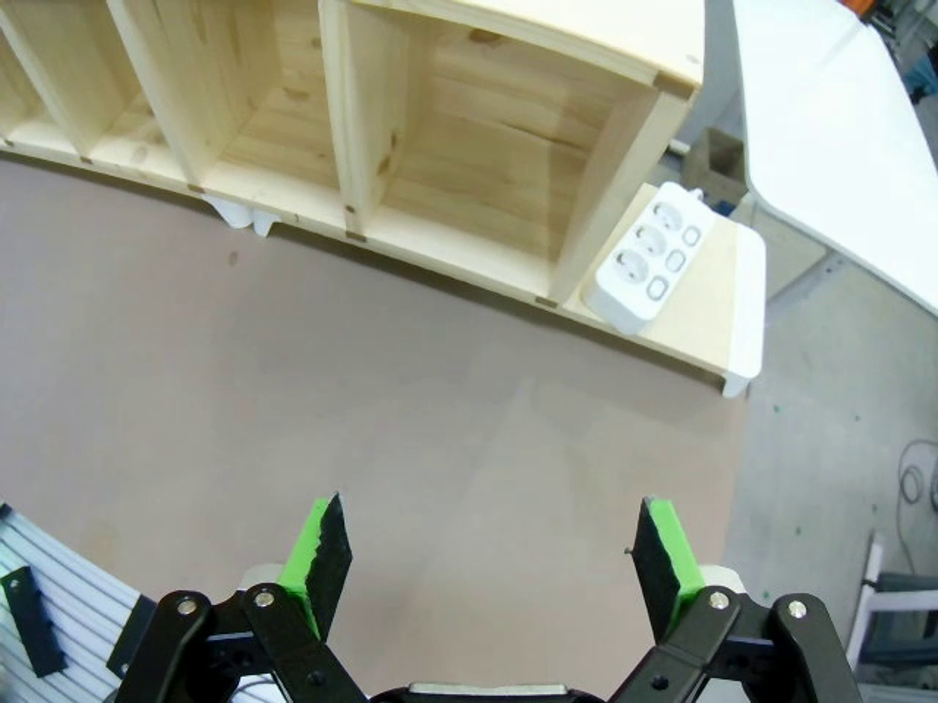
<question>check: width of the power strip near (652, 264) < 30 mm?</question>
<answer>No</answer>
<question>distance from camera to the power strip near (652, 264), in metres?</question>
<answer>0.488 m</answer>
